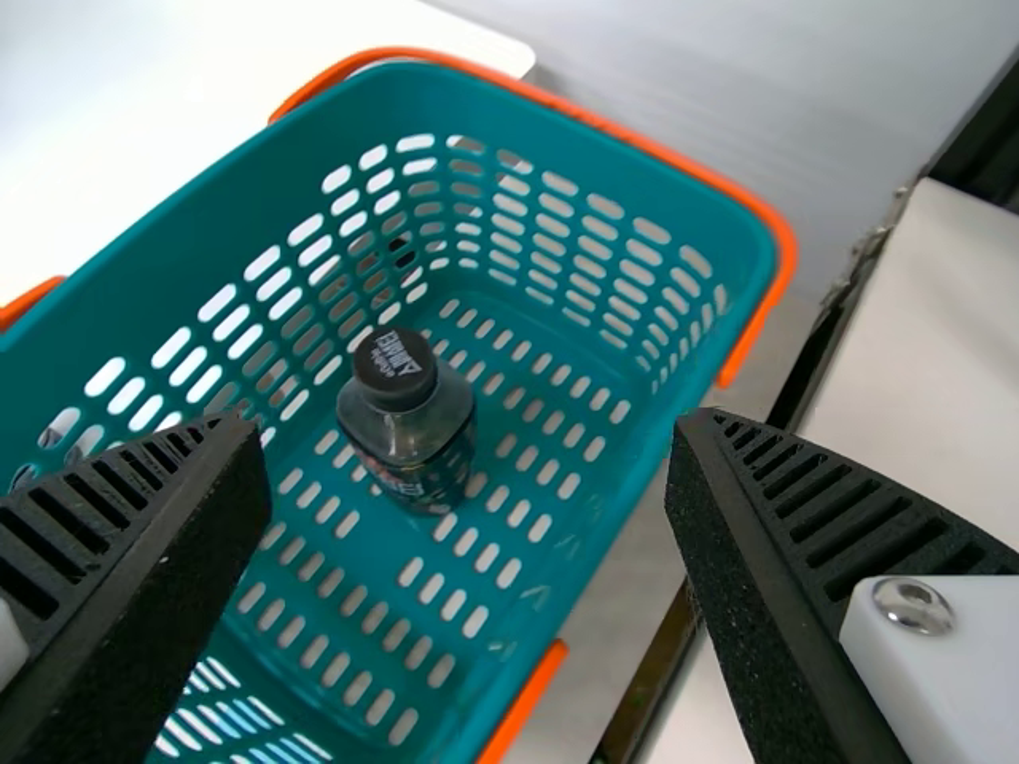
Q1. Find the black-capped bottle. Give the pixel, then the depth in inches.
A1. <411, 427>, 12 inches

